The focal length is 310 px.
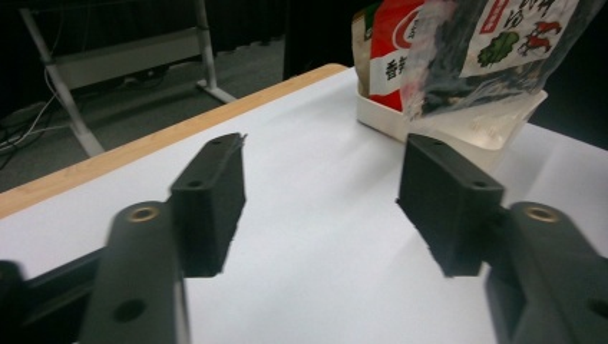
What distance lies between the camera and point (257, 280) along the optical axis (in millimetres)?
292

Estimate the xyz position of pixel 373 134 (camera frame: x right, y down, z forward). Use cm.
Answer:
(11.0, -6.1, 49.5)

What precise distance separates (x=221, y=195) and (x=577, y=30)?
34.9 cm

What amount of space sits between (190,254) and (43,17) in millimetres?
1990

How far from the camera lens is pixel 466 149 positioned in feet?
1.31

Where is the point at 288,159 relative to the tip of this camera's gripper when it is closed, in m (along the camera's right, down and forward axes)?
(-0.026, -0.013, 0.327)

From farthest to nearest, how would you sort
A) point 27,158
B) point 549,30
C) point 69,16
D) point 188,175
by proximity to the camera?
1. point 69,16
2. point 27,158
3. point 549,30
4. point 188,175

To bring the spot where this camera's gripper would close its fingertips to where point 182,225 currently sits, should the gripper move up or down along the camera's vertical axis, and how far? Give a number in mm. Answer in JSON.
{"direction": "down", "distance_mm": 18}

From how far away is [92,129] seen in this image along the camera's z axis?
1606 mm

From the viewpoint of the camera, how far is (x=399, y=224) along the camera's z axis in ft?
1.16

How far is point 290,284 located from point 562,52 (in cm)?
33.4

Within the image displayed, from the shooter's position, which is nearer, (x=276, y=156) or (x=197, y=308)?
(x=197, y=308)

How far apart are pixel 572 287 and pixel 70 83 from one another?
5.972ft

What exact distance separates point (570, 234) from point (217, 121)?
49.9cm

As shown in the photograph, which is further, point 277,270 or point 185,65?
point 185,65

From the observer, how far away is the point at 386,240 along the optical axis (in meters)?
0.34

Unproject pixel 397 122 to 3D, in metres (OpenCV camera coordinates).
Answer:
(0.137, -0.073, 0.455)

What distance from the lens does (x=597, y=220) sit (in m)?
0.37

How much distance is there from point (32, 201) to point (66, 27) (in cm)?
166.1

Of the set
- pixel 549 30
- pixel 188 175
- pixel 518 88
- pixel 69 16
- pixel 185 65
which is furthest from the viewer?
pixel 185 65

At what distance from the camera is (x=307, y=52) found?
159.6 centimetres

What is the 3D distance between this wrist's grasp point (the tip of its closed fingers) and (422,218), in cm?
4.0

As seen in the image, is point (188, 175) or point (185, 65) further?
point (185, 65)

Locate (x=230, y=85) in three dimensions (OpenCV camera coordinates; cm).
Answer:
(-48.9, -57.6, 206.0)

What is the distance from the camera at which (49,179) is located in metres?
0.40

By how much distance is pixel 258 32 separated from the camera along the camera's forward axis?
2.63 m

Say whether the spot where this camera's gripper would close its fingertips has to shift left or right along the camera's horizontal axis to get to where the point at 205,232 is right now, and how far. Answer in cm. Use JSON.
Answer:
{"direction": "left", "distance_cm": 2.9}
